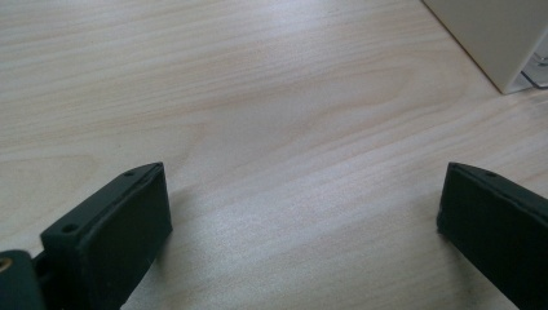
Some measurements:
### If you measured from the camera, would the surface at [133, 63] or the surface at [210, 246] be closer?
A) the surface at [210, 246]
B) the surface at [133, 63]
A) the surface at [210, 246]

### Check if the cabinet located at [498, 39] is closer to camera than the surface at [106, 213].
A) Yes
B) No
B) No

### Please report the distance between the lens and the surface at [518, 158].
A) 26.1cm
B) 14.1cm
B) 14.1cm

### Could you estimate how far the surface at [74, 69] is from the camera?
A) 32.9cm
B) 17.1cm
B) 17.1cm

